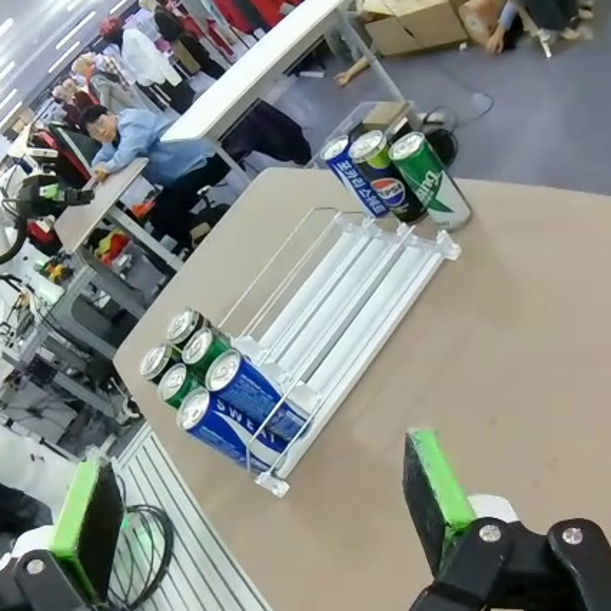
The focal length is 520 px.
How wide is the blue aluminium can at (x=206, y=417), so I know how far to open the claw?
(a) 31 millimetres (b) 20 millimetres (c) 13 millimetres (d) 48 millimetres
(d) 48 millimetres
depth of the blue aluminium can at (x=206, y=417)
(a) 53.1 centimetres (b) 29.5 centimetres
(a) 53.1 centimetres
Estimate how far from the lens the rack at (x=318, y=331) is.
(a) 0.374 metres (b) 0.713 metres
(b) 0.713 metres
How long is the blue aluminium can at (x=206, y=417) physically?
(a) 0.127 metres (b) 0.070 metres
(a) 0.127 metres
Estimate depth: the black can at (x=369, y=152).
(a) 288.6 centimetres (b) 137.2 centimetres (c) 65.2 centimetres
(c) 65.2 centimetres
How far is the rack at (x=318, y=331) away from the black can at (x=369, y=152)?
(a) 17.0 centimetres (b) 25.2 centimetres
(b) 25.2 centimetres
